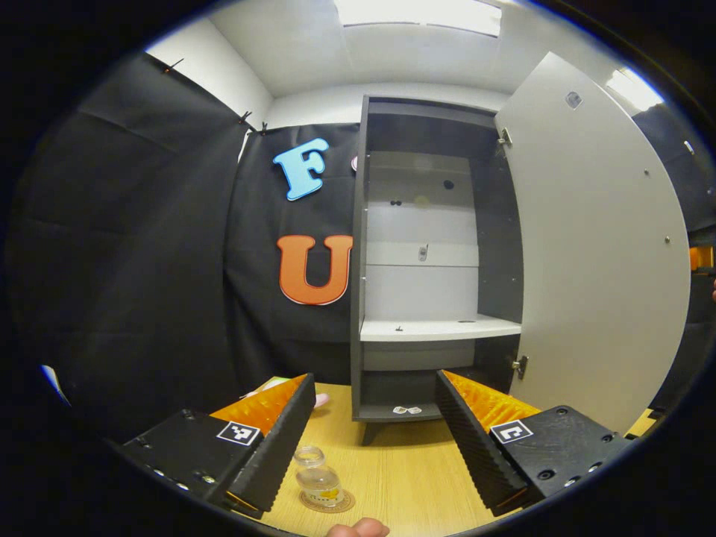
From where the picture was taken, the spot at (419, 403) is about 43cm away.
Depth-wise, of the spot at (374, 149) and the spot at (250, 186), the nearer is the spot at (374, 149).
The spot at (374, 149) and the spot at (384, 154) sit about 5cm from each other.
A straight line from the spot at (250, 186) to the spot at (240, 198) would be 8cm long.
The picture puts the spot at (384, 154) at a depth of 72cm.
